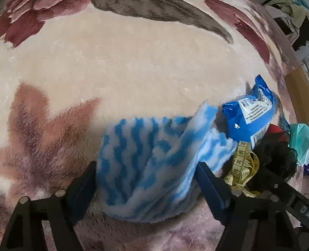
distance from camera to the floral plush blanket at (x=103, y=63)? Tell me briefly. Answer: Measured from the camera, the floral plush blanket at (x=103, y=63) is 157 millimetres away.
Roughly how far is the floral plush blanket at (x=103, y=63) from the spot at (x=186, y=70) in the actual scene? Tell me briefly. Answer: Between the floral plush blanket at (x=103, y=63) and the spot at (x=186, y=70), the distance is 101 millimetres.
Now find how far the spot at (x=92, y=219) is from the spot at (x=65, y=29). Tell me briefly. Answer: The spot at (x=65, y=29) and the spot at (x=92, y=219) sit about 272 millimetres from each other.
